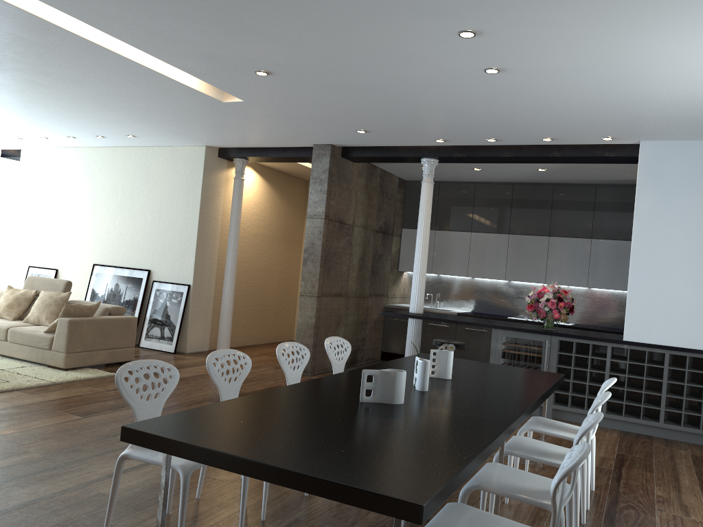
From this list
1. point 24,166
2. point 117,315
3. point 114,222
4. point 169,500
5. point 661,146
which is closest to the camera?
point 169,500

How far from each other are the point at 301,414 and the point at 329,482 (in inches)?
33.0

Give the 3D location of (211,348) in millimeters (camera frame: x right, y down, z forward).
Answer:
(-2112, 1282, 9205)

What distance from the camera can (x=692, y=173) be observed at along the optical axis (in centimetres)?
604

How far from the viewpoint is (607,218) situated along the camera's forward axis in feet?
29.0

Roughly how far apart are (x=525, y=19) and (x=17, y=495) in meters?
3.99

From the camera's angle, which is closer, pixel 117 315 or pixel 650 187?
pixel 650 187

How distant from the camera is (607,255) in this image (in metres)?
8.82

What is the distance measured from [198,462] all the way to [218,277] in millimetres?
7276

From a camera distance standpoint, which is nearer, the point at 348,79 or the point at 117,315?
the point at 348,79

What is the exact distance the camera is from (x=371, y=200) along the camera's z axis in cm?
908

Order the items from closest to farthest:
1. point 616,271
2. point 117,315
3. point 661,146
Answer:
1. point 661,146
2. point 117,315
3. point 616,271

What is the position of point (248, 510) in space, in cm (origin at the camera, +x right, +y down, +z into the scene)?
(-58, 138, 341)

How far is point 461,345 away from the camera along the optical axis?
6851mm

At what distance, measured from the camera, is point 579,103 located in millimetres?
5221

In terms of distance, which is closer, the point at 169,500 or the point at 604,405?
the point at 169,500

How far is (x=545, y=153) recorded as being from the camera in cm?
695

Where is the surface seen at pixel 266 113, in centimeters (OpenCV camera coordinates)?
(-92, -161, 655)

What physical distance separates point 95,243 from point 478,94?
22.5 ft

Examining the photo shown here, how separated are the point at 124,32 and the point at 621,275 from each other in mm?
7221

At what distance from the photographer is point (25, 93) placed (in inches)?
262

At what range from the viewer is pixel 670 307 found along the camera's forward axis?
6067 mm

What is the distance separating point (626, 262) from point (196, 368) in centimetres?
612
